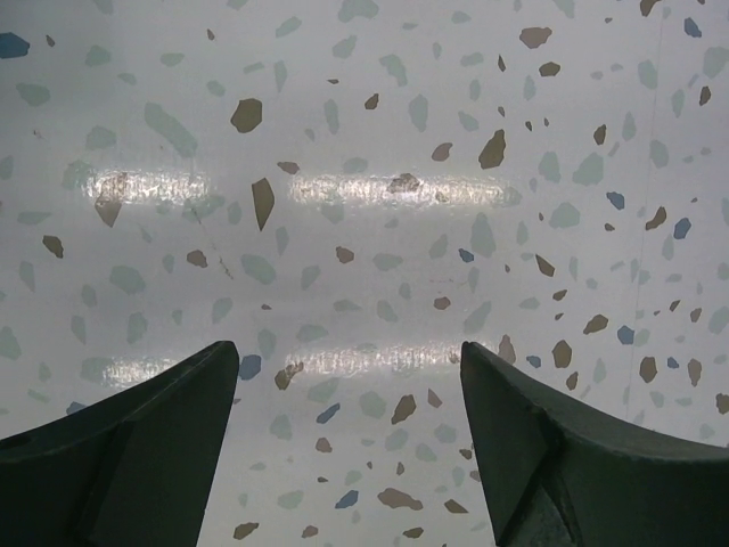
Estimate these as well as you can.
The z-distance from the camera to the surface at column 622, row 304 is 29.5 centimetres.
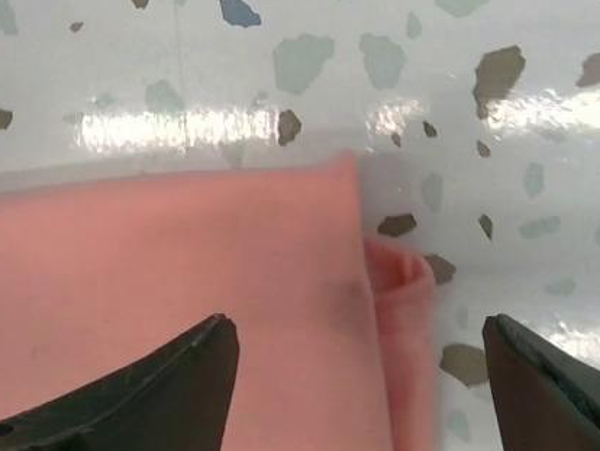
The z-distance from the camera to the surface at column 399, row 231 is 20.4 centimetres.
